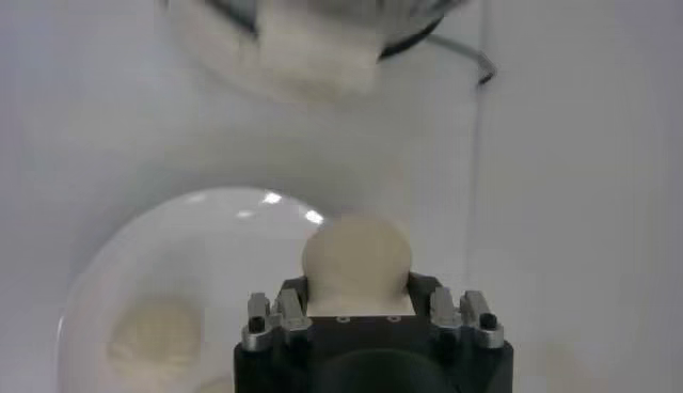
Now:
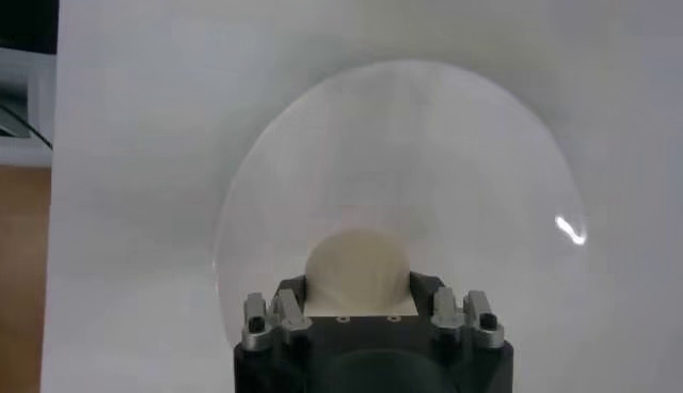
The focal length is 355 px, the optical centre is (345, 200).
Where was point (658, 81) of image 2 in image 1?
[427, 200]
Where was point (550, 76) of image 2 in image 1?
[346, 197]
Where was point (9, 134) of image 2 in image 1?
out of view
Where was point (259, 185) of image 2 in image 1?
[98, 286]
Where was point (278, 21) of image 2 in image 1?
[125, 158]
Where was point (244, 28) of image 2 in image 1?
[96, 163]
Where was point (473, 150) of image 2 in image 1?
[280, 254]
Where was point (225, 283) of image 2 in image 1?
[59, 368]
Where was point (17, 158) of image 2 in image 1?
out of view
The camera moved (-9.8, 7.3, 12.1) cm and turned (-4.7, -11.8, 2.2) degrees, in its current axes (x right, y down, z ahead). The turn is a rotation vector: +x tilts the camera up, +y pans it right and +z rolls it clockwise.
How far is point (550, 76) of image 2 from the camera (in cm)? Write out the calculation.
Same point in image 1: (346, 197)
Lens distortion: small
Without the rotation = (346, 197) rotated by (4.7, 11.8, -2.2) degrees = (420, 166)
Disparity in x = 420 − 550 = -130 px
Pixels from centre = 420 − 345 = 75 px
Depth = (focal length × move right − pixels from centre × move ahead) / disparity = (355 × (-9.8) − 75 × 12.1) / (-130) = (-3479 − 907.5) / (-130) = -4386.5 / (-130) = 33.7 cm
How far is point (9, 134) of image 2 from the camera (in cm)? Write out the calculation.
Same point in image 1: out of view, so can't triangulate
Depth ≈ 72.5 cm
